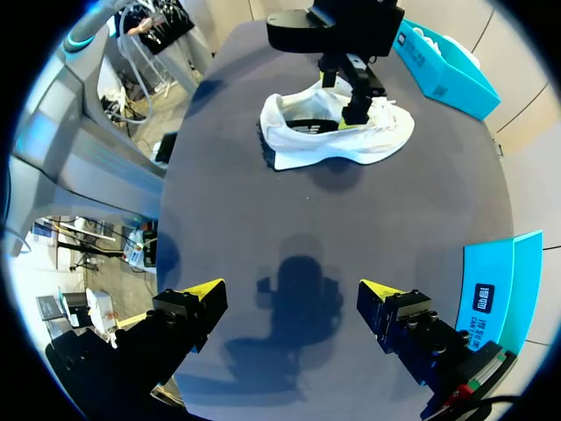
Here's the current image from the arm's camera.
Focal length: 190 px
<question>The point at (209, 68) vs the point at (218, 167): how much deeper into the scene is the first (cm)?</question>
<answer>7.6 centimeters</answer>
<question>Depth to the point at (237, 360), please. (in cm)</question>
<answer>25.5 centimeters</answer>
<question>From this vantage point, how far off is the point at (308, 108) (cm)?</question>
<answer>26.4 centimeters</answer>
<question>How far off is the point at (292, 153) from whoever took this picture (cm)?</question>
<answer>29.1 centimeters</answer>
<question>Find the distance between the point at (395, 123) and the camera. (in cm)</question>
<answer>25.5 centimeters</answer>
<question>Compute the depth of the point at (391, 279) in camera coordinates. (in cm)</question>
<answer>26.7 centimeters</answer>
